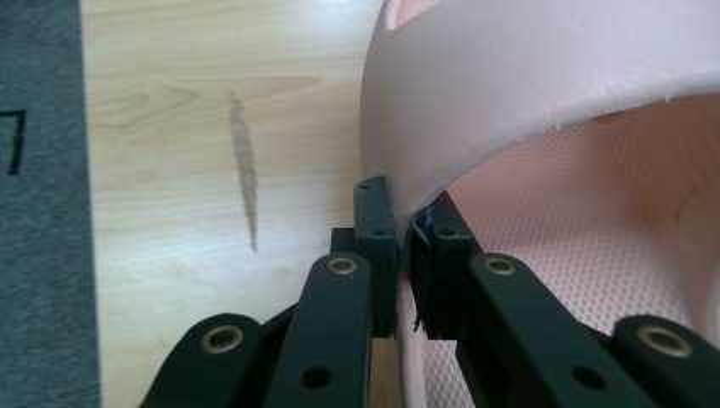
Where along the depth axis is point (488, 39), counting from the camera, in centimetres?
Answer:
roughly 8.5 cm
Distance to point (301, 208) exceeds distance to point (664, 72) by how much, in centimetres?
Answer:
roughly 12.4 cm
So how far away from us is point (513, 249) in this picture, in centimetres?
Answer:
roughly 17.6 cm
